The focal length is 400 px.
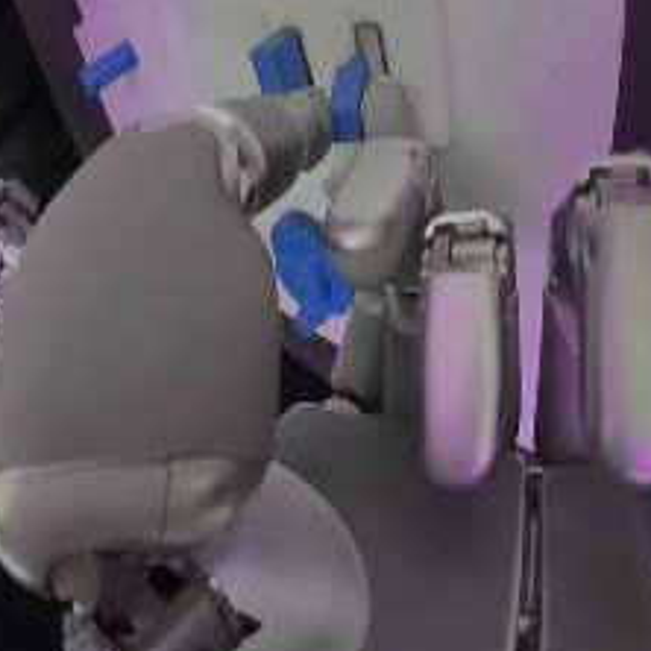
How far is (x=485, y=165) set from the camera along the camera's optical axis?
0.129 metres

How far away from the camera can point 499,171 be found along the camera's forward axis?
0.416ft

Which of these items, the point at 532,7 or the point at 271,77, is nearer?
the point at 532,7

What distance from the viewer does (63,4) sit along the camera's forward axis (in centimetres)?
27.6

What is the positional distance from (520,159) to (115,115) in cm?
33.3

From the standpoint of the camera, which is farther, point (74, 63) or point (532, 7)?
point (74, 63)

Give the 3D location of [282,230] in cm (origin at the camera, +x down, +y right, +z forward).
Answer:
(-4.4, -2.4, 22.6)

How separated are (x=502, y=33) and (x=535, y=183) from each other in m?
0.044

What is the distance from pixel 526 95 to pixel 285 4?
0.092 meters

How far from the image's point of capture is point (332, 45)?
0.126 metres

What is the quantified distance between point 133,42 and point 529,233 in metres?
0.255

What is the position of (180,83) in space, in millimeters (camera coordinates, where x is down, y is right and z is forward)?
(-113, -89, 209)

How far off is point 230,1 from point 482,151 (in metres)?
0.120

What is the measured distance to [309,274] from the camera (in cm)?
22.2

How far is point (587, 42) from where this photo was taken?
0.081m

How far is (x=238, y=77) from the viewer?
0.565 feet

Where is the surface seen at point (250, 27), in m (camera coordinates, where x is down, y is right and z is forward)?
(-0.100, -0.032, 0.146)

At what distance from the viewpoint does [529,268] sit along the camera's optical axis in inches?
5.78

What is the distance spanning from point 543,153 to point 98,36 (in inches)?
12.46

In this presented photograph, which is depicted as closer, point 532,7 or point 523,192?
point 532,7

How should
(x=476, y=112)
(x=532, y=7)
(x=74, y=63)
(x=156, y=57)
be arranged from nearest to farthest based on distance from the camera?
(x=532, y=7)
(x=476, y=112)
(x=156, y=57)
(x=74, y=63)

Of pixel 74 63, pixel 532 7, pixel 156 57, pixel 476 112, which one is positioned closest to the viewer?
pixel 532 7

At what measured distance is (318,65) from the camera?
0.444 feet
